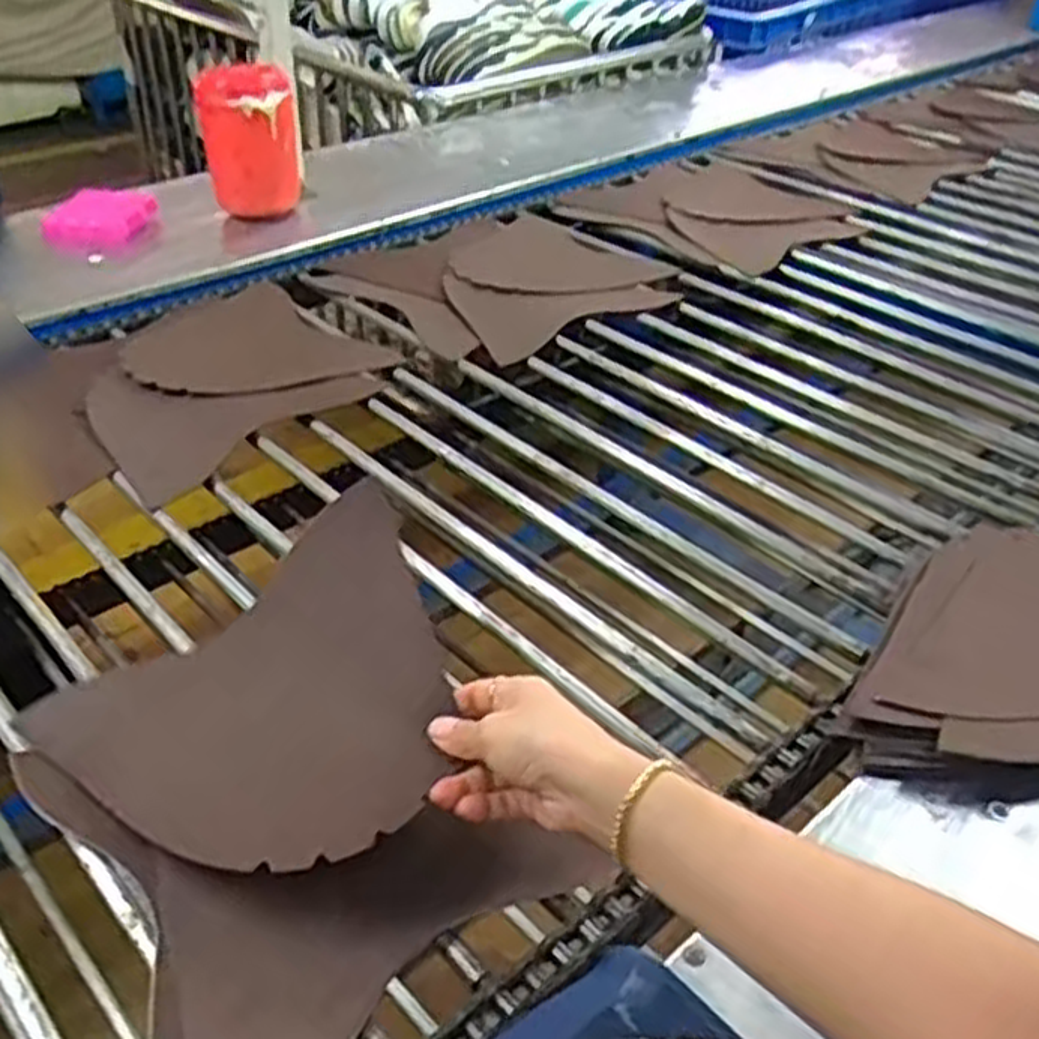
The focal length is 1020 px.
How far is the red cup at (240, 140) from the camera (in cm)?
125.6
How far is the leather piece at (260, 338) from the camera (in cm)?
102.6
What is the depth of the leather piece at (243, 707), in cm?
60.2
